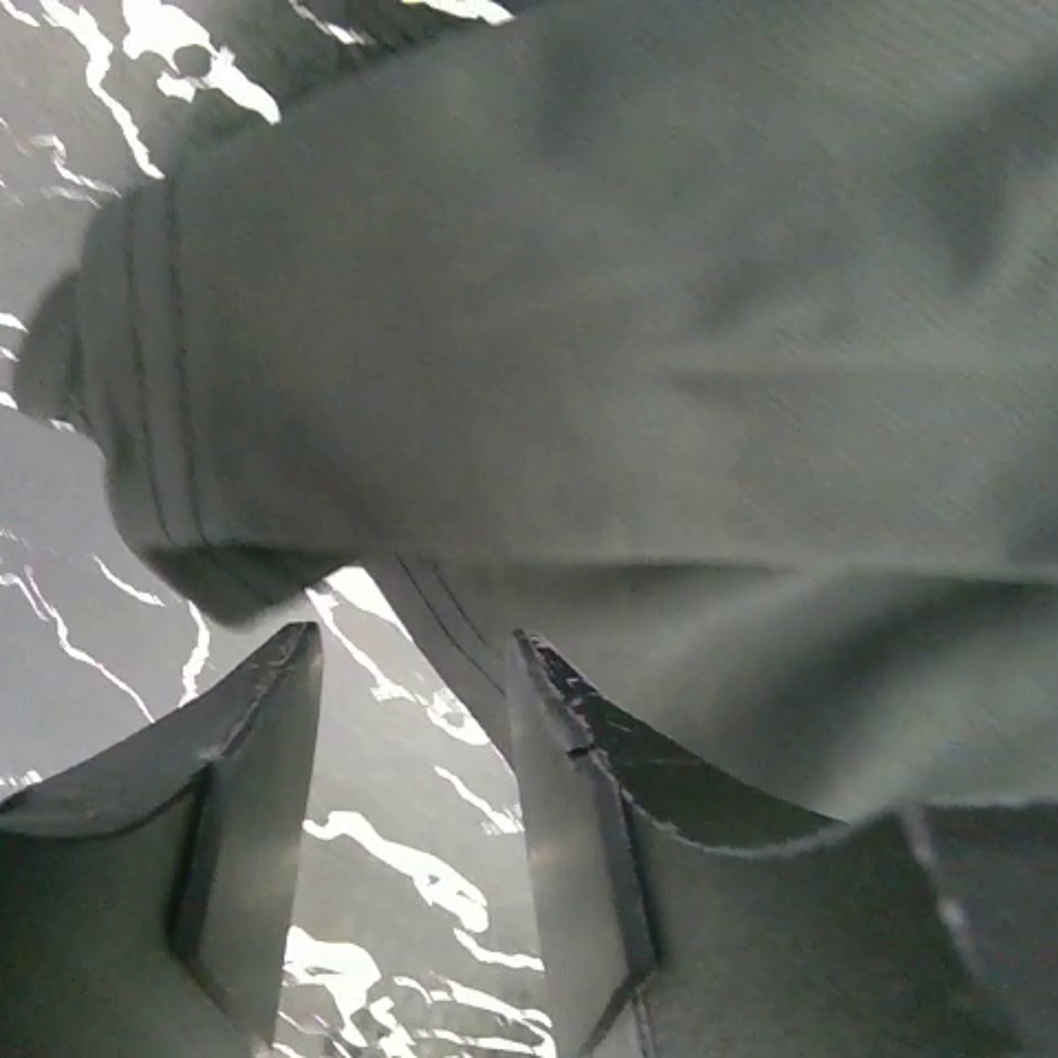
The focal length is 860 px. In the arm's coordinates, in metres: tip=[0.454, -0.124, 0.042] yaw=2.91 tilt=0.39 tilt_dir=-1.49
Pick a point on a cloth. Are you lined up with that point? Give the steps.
Cloth: at (677, 336)
Where the gripper would land: (431, 570)
Gap right in the image ~ 0.039 m
Gap up in the image ~ 0.052 m
Image right, in the arm's axes = (cos(yaw), sin(yaw)) = (cos(2.91), sin(2.91)) = (-0.973, 0.230)
Image up, in the arm's axes = (-sin(yaw), cos(yaw)) = (-0.230, -0.973)
Move = gap right * image right + gap up * image up = 0.039 * (-0.973, 0.230) + 0.052 * (-0.230, -0.973) = (-0.050, -0.042) m
Target = tip + move = (0.454, -0.124) + (-0.050, -0.042) = (0.404, -0.166) m
Length of the move = sqrt((-0.050)**2 + (-0.042)**2) = 0.065 m
Lined up (within 0.02 m)? 0.065 >= 0.02, so no
